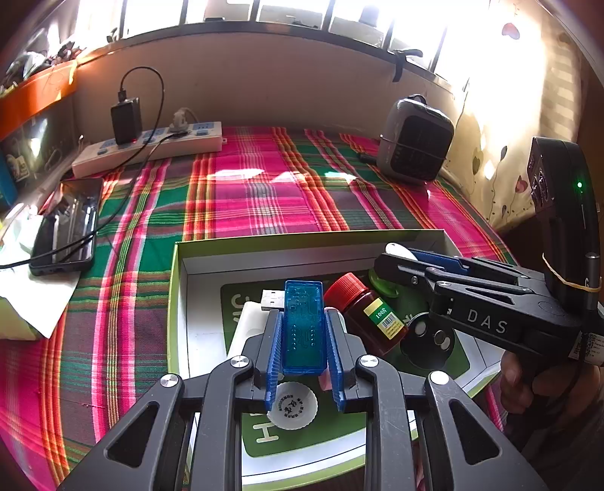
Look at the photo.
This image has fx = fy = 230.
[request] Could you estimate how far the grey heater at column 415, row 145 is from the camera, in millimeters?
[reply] The camera is 290 millimeters from the grey heater at column 415, row 145.
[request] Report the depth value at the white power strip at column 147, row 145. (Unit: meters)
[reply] About 0.245 meters from the camera.
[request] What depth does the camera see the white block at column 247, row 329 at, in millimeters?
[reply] Roughly 124 millimeters.
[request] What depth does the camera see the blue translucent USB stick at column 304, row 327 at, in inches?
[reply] Depth: 4.5 inches.
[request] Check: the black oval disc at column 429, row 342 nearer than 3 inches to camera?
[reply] No.
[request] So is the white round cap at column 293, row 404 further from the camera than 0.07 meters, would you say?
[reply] Yes.
